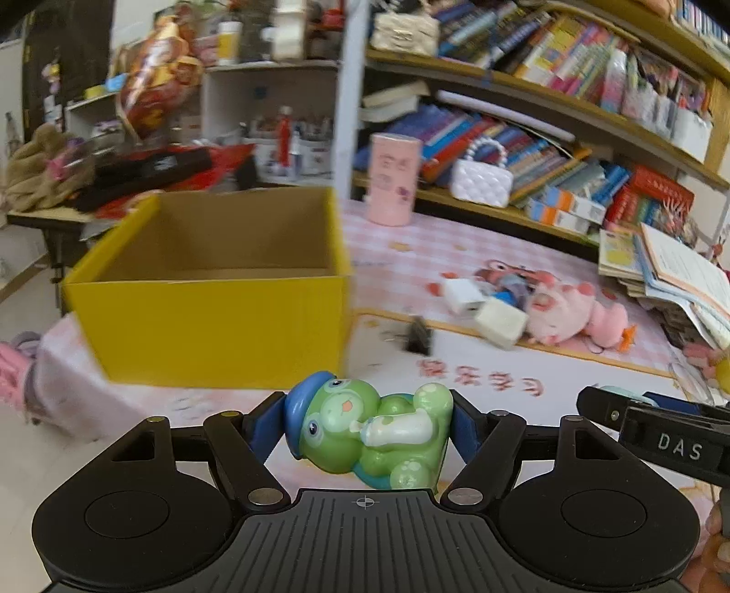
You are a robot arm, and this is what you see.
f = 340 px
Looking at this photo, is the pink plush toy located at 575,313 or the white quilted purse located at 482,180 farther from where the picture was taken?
the white quilted purse
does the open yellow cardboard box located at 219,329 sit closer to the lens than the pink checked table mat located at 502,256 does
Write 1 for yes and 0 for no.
1
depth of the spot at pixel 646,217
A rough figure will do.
65 centimetres
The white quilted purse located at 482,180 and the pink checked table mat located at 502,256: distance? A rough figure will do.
18 centimetres
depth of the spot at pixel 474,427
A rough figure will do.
11 centimetres
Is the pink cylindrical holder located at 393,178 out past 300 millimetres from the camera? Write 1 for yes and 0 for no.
1
